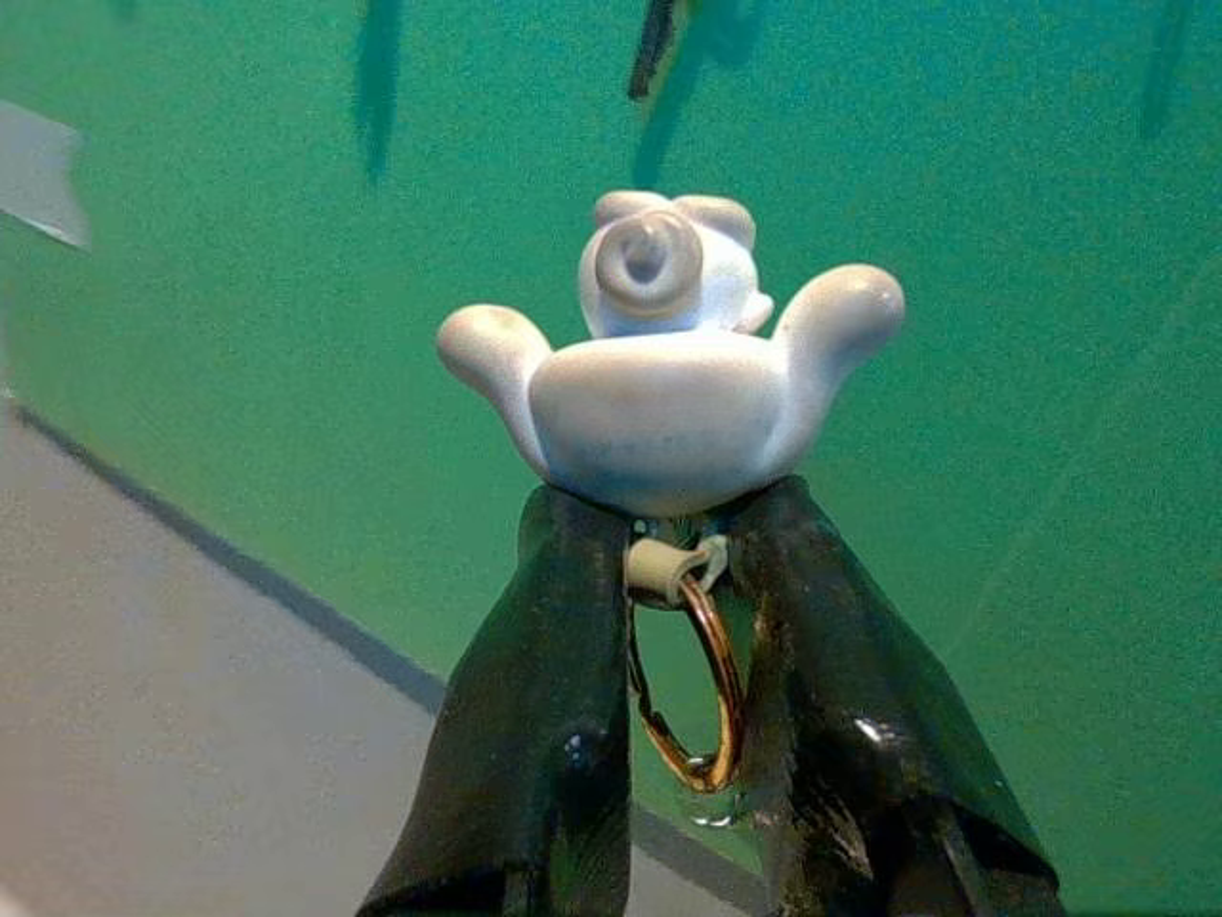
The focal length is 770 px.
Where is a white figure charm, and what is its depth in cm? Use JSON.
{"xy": [659, 419], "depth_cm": 8.1}
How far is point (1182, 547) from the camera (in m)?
0.157
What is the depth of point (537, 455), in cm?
8.8
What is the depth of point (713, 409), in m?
0.081
